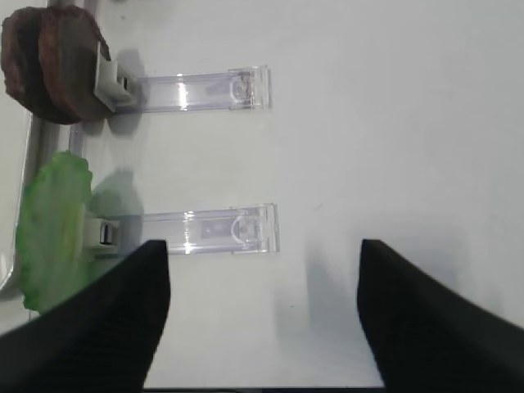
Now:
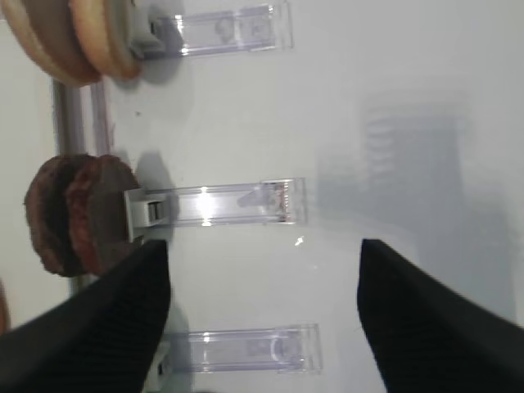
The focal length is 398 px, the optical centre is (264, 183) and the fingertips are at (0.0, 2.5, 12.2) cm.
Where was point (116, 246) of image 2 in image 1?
[80, 84]
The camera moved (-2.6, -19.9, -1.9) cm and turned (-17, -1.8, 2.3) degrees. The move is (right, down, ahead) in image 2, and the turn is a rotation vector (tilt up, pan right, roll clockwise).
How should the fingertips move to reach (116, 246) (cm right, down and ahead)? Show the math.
Match in image 1: (80, 84)
Lens distortion: small
Corrected for the turn = (80, 84) rotated by (17, 1.8, -2.3) degrees = (66, -44)
Shift in y = -44 - 246 = -290 px
Pixels from centre = -44 - 183 = -227 px
Depth = (focal length × move down - pixels from centre × move ahead) / shift = (398 × (-19.9) - (-227) × (-1.9)) / (-290) = (-7920.2 - 431.3) / (-290) = -8351.5 / (-290) = 28.8 cm
Right of the camera = (x - centre x) × depth / focal length = (116 - 264) × 28.8 / 398 = -10.7 cm
Down from the camera = (y - centre y) × depth / focal length = (246 - 183) × 28.8 / 398 = 4.6 cm
From the fingertips = (right, down, depth) - fingertips = (-10.7, 4.6, 28.8) - (0.0, 2.5, 12.2) = (-10.7, 2.1, 16.6) cm
Would closing now pinch that exact spot? no
